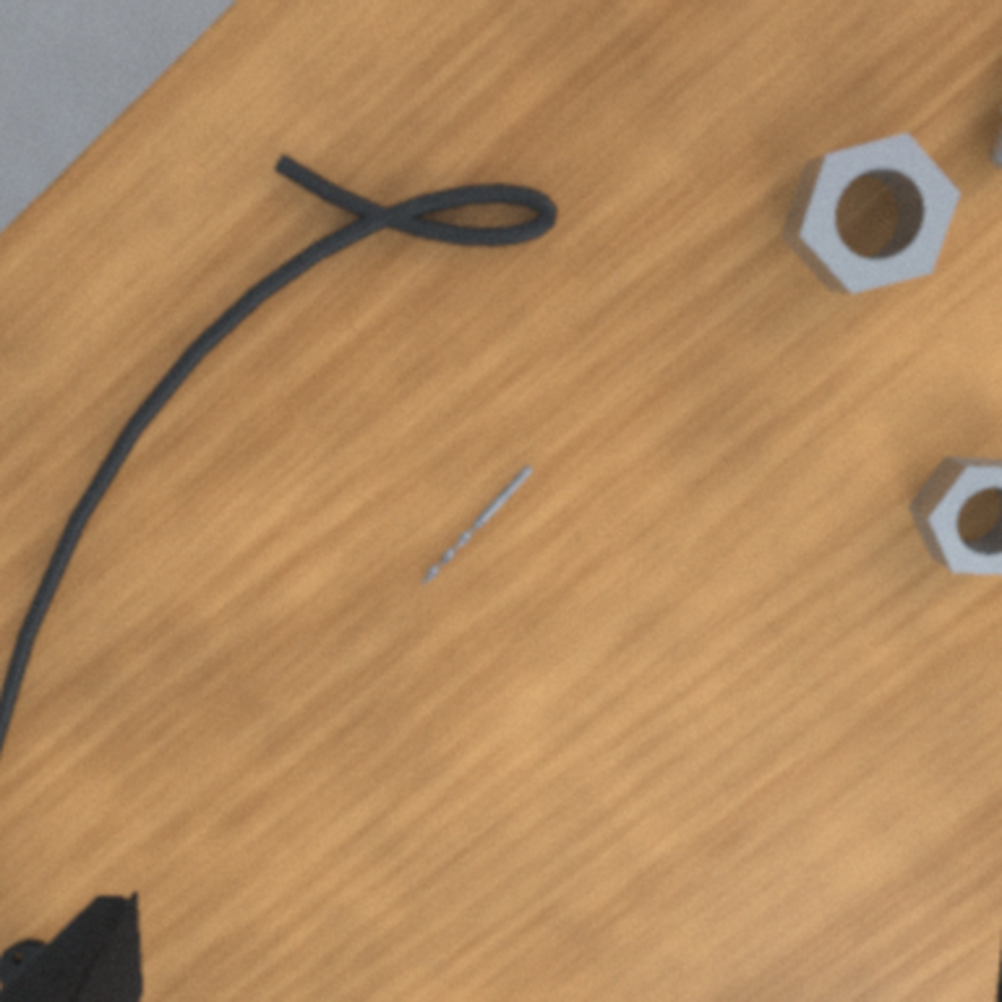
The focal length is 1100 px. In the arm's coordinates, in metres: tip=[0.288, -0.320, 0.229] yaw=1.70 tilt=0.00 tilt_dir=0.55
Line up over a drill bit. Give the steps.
Drill bit: at (481, 520)
Going straight down, the gripper lands at: (523, 540)
Gap right in the image ≈ -0.013 m
Gap up in the image ≈ 0.007 m
Image right, in the arm's axes = (cos(yaw), sin(yaw)) = (cos(1.70), sin(1.70)) = (-0.129, 0.992)
Image up, in the arm's axes = (-sin(yaw), cos(yaw)) = (-0.992, -0.129)
Move = gap right · image right + gap up · image up = -0.013 · (-0.129, 0.992) + 0.007 · (-0.992, -0.129) = (-0.005, -0.014) m
Goal = tip + move = (0.288, -0.320) + (-0.005, -0.014) = (0.283, -0.334) m
Length of the move = √((-0.005)² + (-0.014)²) = 0.015 m
Lined up before moving (within 0.02 m)? 0.015 < 0.02, so yes
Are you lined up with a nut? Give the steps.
Nut: at (911, 228)
Going straight down, the gripper lands at: (523, 540)
Gap right in the image ≈ 0.106 m
Gap up in the image ≈ 0.095 m
Image right, in the arm's axes = (cos(yaw), sin(yaw)) = (cos(1.70), sin(1.70)) = (-0.129, 0.992)
Image up, in the arm's axes = (-sin(yaw), cos(yaw)) = (-0.992, -0.129)
Move = gap right · image right + gap up · image up = 0.106 · (-0.129, 0.992) + 0.095 · (-0.992, -0.129) = (-0.108, 0.093) m
Goal = tip + move = (0.288, -0.320) + (-0.108, 0.093) = (0.180, -0.227) m
Length of the move = √((-0.108)² + 0.093²) = 0.143 m
Lined up (within 0.02 m)? 0.143 ≥ 0.02, so no
